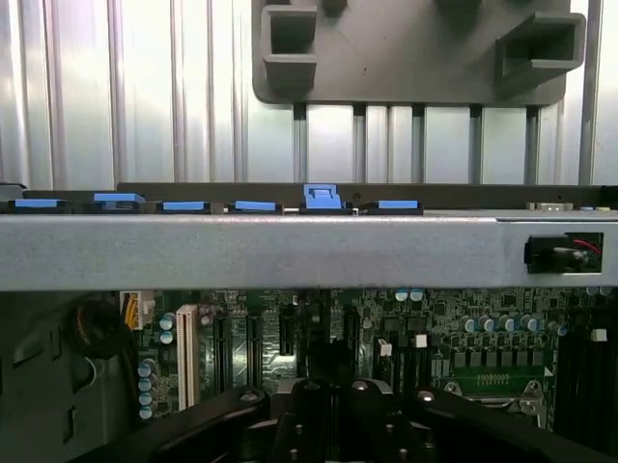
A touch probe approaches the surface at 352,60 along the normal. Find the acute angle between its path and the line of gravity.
Around 0 deg.
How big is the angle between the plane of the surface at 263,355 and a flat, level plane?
Around 0 deg.
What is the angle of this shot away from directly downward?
Around 5 deg.
